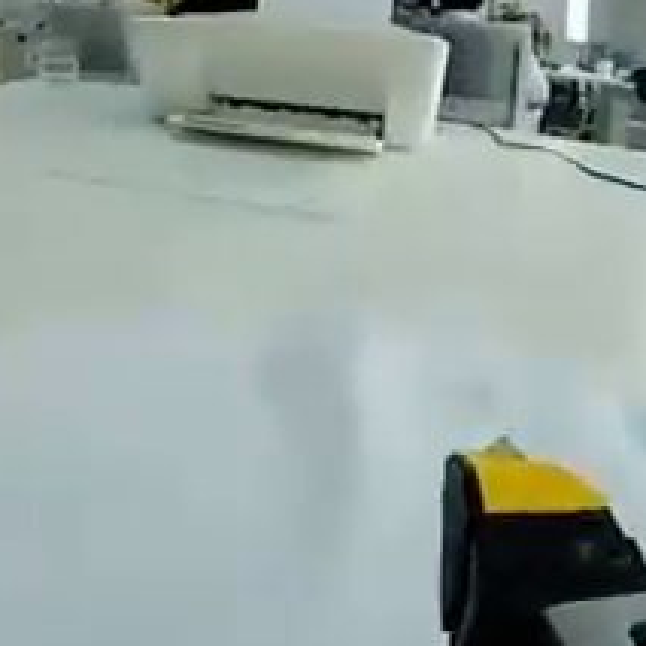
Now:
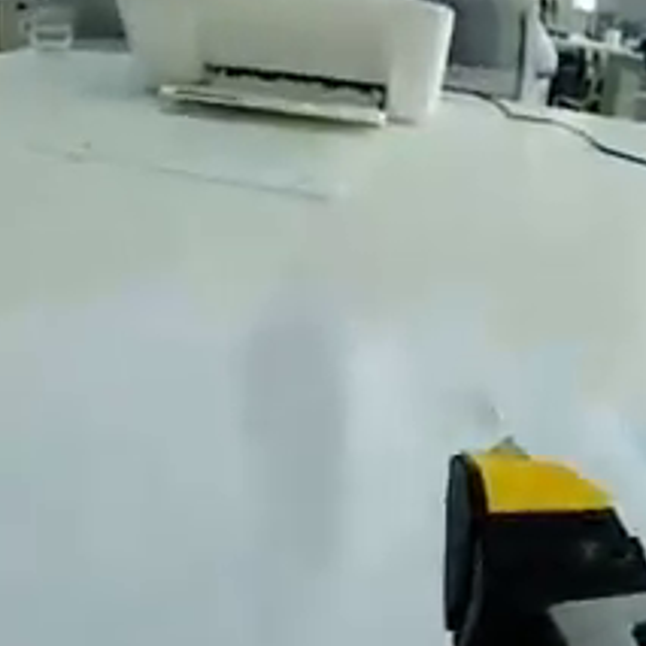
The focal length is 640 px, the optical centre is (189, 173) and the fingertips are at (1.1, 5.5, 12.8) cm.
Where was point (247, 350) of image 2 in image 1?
[253, 363]
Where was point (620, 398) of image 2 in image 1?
[612, 397]
